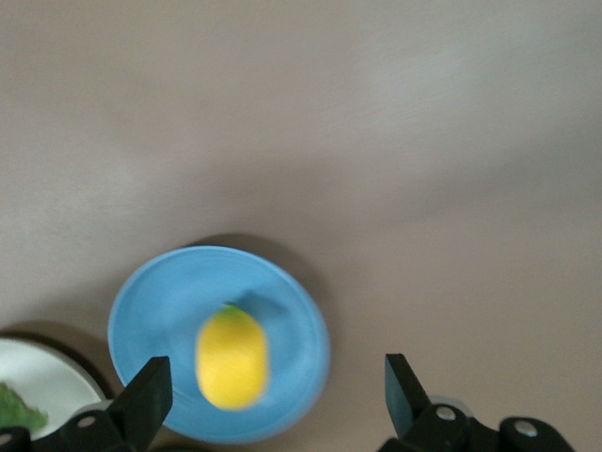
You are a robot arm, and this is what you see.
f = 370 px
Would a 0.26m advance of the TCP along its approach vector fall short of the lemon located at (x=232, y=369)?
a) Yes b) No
b
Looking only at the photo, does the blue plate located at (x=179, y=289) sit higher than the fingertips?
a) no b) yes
b
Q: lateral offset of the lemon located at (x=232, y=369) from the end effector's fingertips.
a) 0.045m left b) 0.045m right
a
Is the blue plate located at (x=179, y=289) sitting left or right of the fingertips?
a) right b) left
b
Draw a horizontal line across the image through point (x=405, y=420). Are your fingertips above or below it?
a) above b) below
a
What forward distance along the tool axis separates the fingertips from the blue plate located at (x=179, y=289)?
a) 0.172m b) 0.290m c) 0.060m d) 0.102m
a
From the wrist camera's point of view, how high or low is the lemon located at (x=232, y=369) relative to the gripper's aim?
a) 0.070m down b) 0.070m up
a
